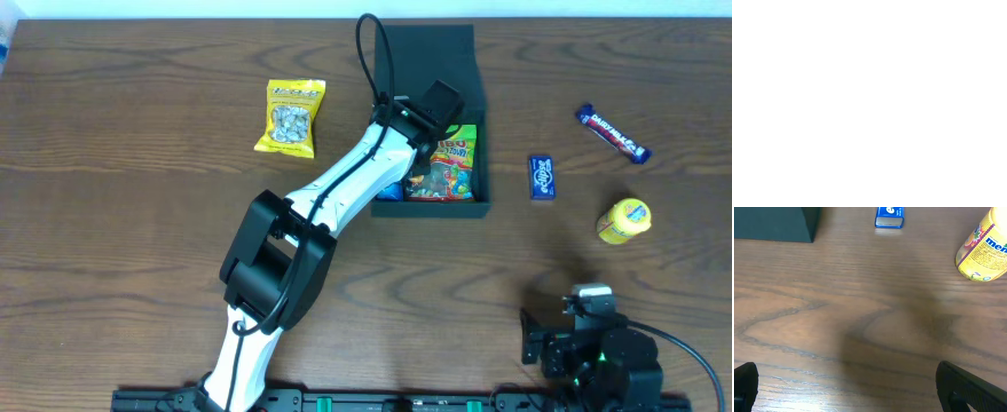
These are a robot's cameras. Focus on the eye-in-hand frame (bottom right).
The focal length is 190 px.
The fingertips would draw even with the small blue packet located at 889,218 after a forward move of 8.1 inches.
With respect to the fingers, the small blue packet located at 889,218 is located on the right.
